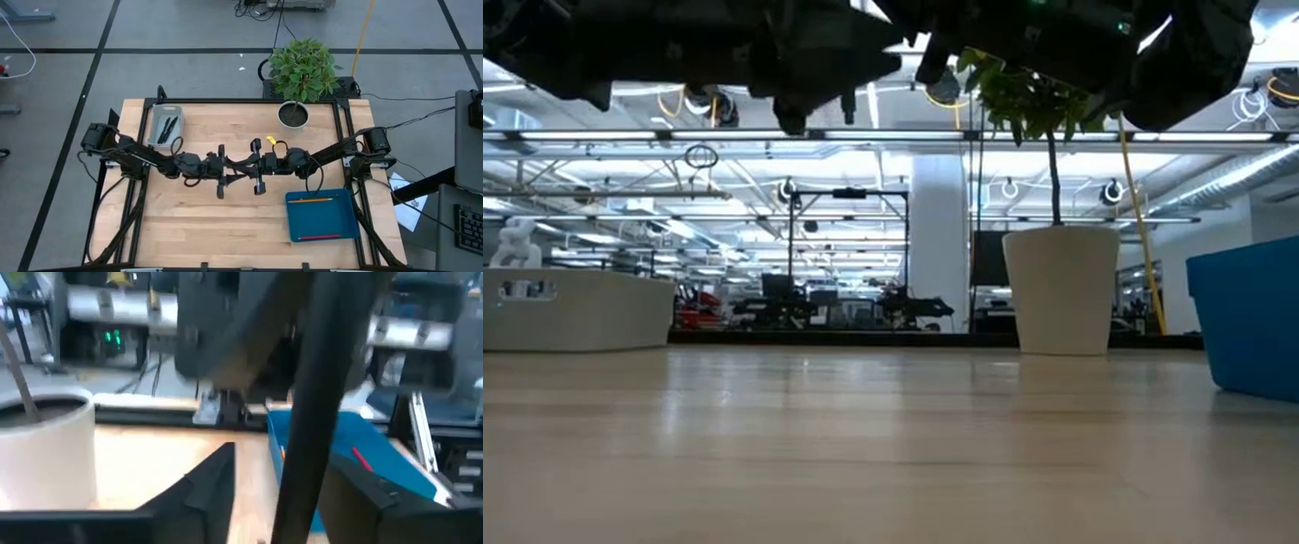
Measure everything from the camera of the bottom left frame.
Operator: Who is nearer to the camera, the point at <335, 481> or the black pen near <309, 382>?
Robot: the black pen near <309, 382>
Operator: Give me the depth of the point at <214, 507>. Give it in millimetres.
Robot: 68 mm
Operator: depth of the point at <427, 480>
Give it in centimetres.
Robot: 32.2 cm
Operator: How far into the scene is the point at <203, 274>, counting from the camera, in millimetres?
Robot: 101 mm
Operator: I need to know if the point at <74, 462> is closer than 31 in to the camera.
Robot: yep
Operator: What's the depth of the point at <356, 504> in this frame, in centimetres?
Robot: 6.8 cm
